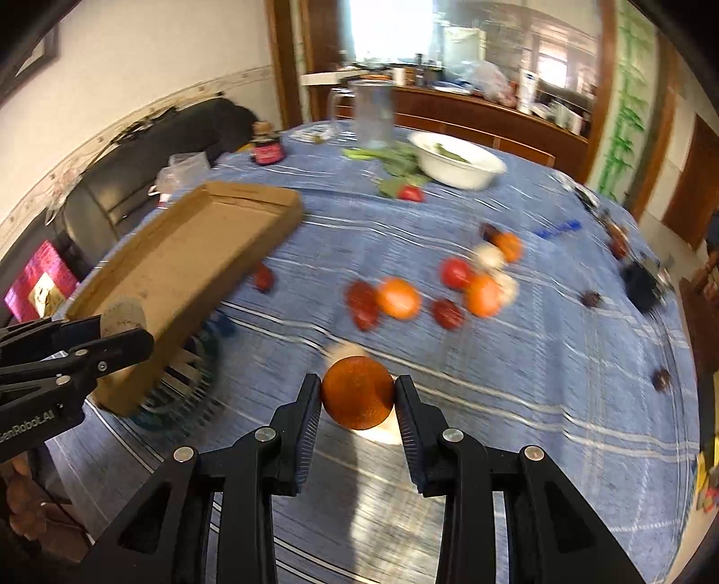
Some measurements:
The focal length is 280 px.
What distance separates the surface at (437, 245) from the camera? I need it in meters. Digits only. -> 0.287
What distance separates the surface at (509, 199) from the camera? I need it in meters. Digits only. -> 0.354
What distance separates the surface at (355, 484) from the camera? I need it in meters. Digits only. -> 0.150
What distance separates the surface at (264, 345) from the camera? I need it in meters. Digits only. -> 0.217
